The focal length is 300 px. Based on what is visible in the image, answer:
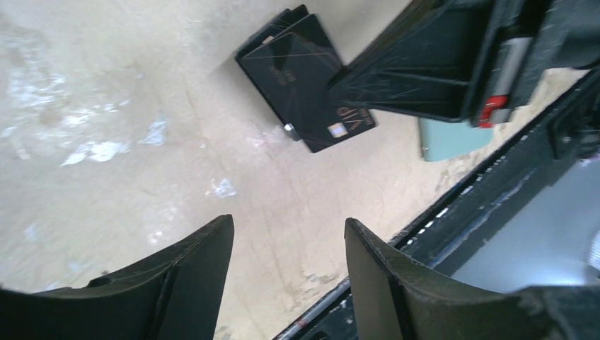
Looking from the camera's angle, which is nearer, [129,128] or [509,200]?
[129,128]

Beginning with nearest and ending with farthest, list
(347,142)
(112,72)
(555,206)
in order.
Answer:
1. (112,72)
2. (347,142)
3. (555,206)

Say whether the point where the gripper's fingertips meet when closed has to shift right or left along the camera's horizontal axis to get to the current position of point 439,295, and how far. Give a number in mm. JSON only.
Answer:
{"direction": "right", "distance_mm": 34}

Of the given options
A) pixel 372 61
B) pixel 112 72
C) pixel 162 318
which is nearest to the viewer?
pixel 162 318

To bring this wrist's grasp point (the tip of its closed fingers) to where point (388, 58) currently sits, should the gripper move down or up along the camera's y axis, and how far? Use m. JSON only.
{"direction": "up", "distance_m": 0.086}

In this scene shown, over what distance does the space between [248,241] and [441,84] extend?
8.12 inches

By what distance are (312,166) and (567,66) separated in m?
0.190

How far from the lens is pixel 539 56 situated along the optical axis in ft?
0.438

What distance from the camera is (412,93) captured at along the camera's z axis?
0.575ft

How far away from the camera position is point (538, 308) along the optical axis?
0.032 meters

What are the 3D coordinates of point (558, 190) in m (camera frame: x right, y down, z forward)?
(0.411, 0.029, 0.486)

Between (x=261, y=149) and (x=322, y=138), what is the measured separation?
6.6cm

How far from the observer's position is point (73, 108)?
0.196 meters

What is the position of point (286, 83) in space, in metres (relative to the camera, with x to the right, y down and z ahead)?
(-0.012, -0.056, 0.192)

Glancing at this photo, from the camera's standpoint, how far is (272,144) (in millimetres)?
263

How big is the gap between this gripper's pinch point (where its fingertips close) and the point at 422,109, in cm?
10.1

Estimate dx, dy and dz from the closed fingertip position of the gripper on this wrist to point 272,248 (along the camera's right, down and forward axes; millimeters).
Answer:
(-24, 50, 149)

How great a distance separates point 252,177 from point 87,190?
0.395ft

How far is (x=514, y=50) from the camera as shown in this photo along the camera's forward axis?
0.444 feet

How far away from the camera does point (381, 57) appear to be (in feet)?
0.540

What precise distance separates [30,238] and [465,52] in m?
0.299

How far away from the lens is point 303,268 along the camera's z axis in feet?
1.058

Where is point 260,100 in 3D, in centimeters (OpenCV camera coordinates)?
(-3.6, -5.9, 24.6)

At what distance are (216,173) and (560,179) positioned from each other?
53.0 cm

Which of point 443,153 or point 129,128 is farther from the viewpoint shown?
point 443,153

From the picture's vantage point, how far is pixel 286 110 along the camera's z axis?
0.671 ft

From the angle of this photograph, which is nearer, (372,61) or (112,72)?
(372,61)
